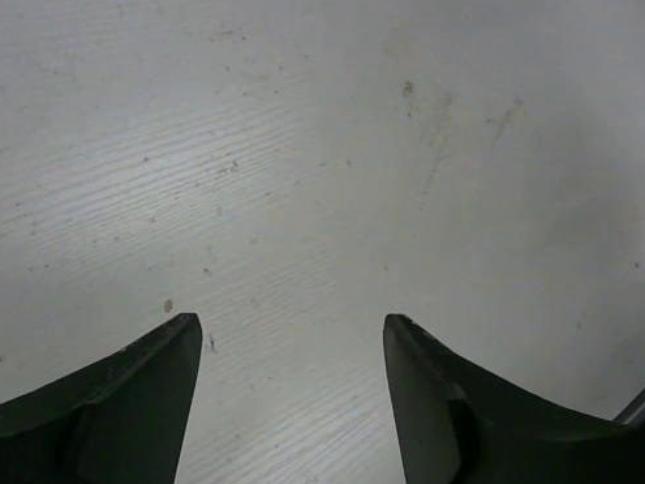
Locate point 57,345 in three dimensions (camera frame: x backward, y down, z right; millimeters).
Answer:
(-207, 43, -111)

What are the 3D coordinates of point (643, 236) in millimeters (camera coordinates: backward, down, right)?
(-421, -4, 262)

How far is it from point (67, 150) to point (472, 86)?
0.259 meters

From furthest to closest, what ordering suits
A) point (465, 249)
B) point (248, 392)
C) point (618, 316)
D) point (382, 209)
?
point (618, 316)
point (465, 249)
point (382, 209)
point (248, 392)

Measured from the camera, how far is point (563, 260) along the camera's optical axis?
1.212 feet

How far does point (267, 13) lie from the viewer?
28.4 centimetres

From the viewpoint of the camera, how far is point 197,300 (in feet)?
0.782

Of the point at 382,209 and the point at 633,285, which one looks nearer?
the point at 382,209

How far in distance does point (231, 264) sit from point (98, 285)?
0.062 metres

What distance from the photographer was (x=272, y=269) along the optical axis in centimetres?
26.0

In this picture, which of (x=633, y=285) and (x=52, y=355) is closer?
(x=52, y=355)

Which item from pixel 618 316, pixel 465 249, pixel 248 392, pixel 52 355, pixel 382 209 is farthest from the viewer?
pixel 618 316

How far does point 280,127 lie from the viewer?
0.906ft

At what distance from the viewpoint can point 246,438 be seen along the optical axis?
238 mm

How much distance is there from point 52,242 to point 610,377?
0.379m

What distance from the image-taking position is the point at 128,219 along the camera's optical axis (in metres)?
0.229

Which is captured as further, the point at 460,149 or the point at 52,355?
the point at 460,149

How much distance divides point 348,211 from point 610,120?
0.272m

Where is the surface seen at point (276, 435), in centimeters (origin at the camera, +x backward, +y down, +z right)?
(-24.6, 9.6, -2.3)

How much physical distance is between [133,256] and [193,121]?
0.074 meters

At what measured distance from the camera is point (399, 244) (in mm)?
301

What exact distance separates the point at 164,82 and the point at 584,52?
0.345m

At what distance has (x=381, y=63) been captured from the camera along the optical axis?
1.042 ft
